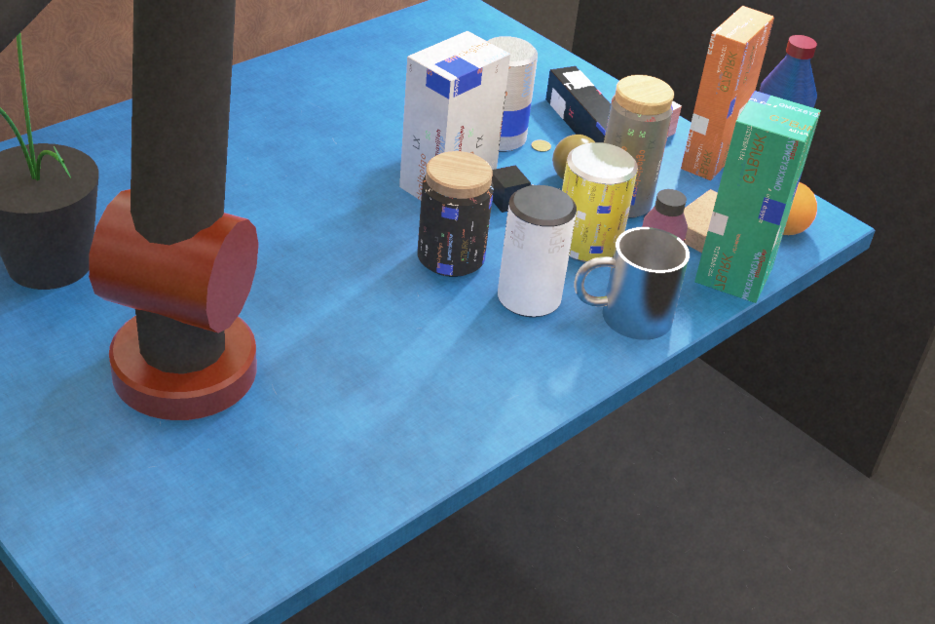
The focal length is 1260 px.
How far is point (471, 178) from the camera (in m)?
1.251
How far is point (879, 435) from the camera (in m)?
1.942
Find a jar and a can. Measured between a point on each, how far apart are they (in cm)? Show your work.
Jar: pixel (455, 214), depth ≈ 125.5 cm
Can: pixel (536, 250), depth ≈ 121.5 cm
Offset across the image ≈ 8.7 cm
Depth offset = 125.5 − 121.5 = 4.0 cm
Distance = √(offset across the image² + depth offset²) = √(8.7² + 4.0²) = 9.6 cm
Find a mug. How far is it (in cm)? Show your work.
Pixel: (638, 289)
Opposite edges: (616, 331), (641, 228)
Span in the image = √((641 − 616)² + (331 − 228)²) = 106 px
Actual span ≈ 10.6 cm
Depth = focal length × actual span / span in the image = 1260 × 10.6 / 106 = 126.0 cm
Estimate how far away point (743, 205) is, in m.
1.262
